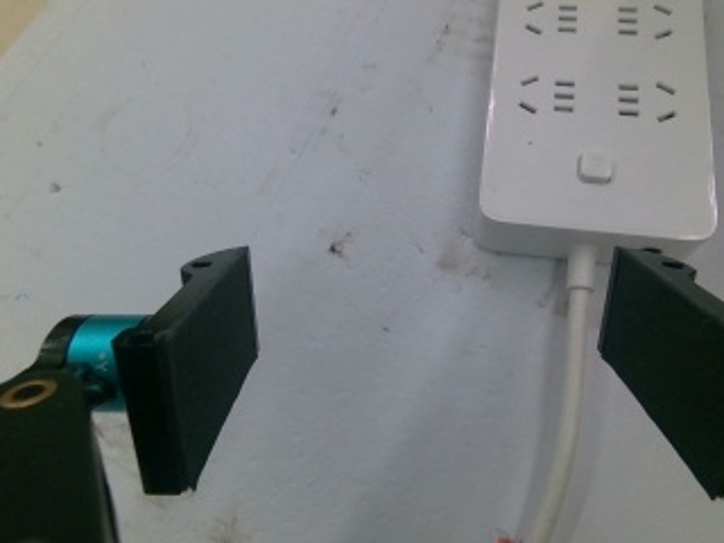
**Question:** which is nearer, the spot at pixel (609,440) or the spot at pixel (392,222)
Tell me briefly.
**Answer:** Going with the spot at pixel (609,440).

**Question:** depth of the spot at pixel (186,227) relative to the spot at pixel (571,207), how much more
Answer in a sentence.
**Answer:** The spot at pixel (186,227) sits 6 centimetres further back.

**Question:** Would you say the spot at pixel (704,338) is behind the spot at pixel (159,516), depth-wise, from the camera's view? Yes or no?
**Answer:** no

